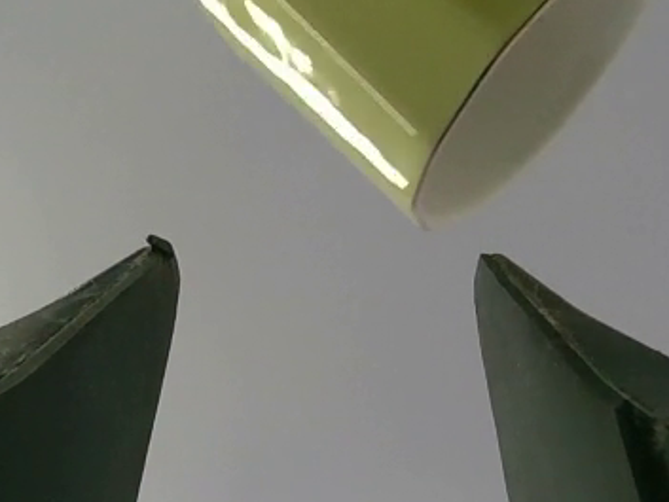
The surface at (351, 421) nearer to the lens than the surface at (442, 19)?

no

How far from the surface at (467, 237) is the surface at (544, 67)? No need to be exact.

approximately 20 in

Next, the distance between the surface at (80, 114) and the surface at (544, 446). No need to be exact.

approximately 31 in

